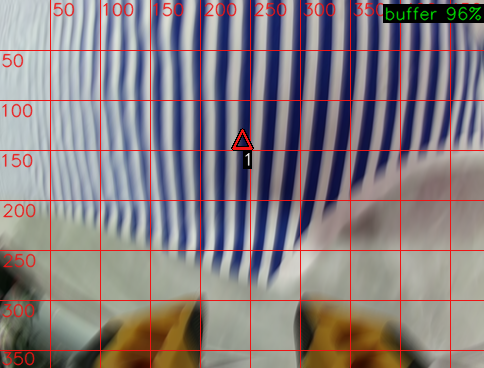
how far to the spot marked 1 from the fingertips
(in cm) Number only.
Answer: 7
